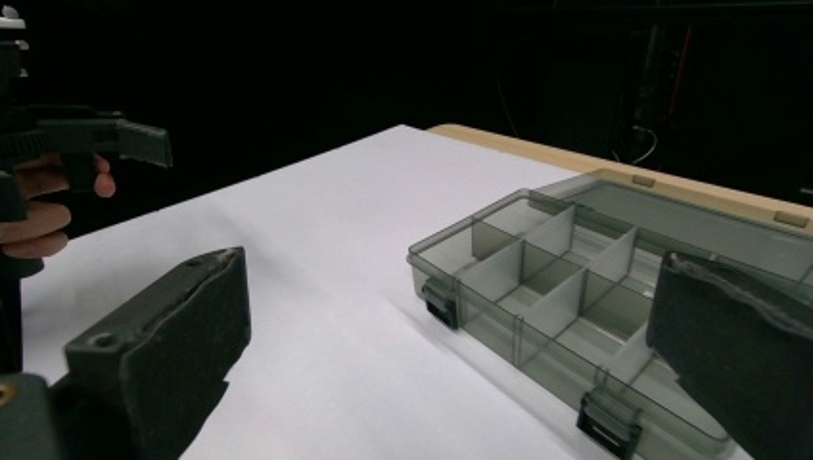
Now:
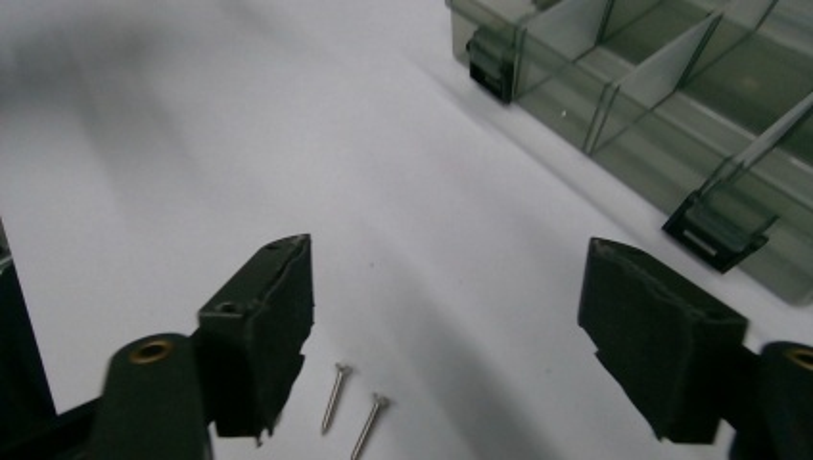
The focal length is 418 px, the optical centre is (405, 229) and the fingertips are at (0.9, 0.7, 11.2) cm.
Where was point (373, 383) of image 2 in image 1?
out of view
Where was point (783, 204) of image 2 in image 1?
[640, 400]
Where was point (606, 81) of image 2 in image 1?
[514, 315]
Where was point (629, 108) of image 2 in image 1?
[532, 332]
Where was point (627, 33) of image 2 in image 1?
[542, 275]
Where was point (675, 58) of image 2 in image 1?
[565, 296]
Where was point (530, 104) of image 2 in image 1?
[471, 329]
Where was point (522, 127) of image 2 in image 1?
[468, 347]
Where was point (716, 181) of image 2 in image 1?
[597, 384]
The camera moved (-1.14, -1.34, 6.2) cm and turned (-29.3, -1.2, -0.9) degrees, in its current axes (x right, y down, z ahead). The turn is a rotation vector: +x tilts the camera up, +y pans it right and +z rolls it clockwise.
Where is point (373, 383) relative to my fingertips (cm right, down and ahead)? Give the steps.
In image 1: out of view, so can't triangulate
Estimated depth: about 15.2 cm
Right of the camera = (x - centre x) * depth / focal length = (373 - 405) * 15.2 / 418 = -1.2 cm
Down from the camera = (y - centre y) * depth / focal length = (383 - 229) * 15.2 / 418 = 5.6 cm
From the fingertips = (right, down, depth) - fingertips = (-1.2, 5.6, 15.2) - (0.9, 0.7, 11.2) = (-2.1, 4.9, 4.0) cm
Would the fingertips close on that exact spot? no
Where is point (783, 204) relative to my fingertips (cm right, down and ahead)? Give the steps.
In image 1: (640, 400)
Lens distortion: small
Corrected for the turn = (640, 400) rotated by (29.3, 1.2, 0.9) degrees = (634, 181)
Parallax in x = 634 - 783 = -149 px
Pixels from centre = 634 - 405 = 229 px
Depth = (focal length * move right - pixels from centre * move ahead) / parallax = (418 * (-1.14) - 229 * 6.2) / (-149) = (-476.52 - 1419.8) / (-149) = -1896.32 / (-149) = 12.7 cm
Right of the camera = (x - centre x) * depth / focal length = (783 - 405) * 12.7 / 418 = 11.5 cm
Down from the camera = (y - centre y) * depth / focal length = (204 - 229) * 12.7 / 418 = -0.8 cm
From the fingertips = (right, down, depth) - fingertips = (11.5, -0.8, 12.7) - (0.9, 0.7, 11.2) = (10.6, -1.5, 1.5) cm
Would the fingertips close on that exact spot? no
